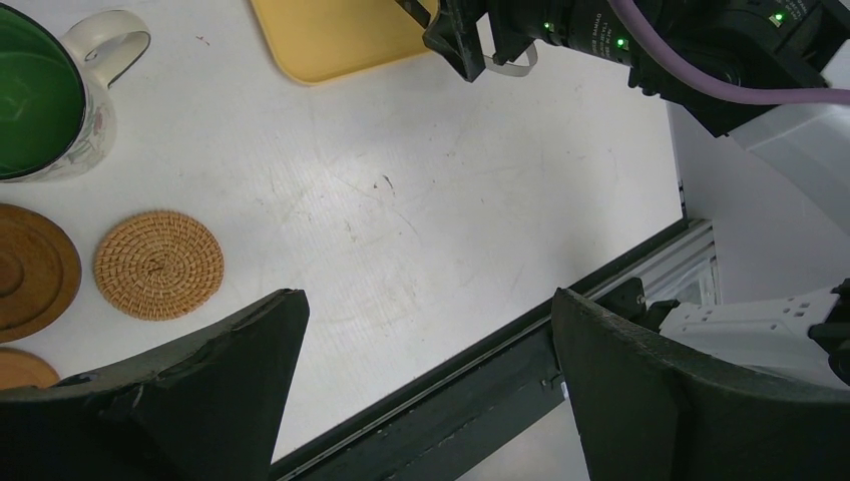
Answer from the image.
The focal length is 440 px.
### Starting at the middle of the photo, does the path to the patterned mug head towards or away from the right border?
Away from.

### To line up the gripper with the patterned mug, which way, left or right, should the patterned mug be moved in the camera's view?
Right.

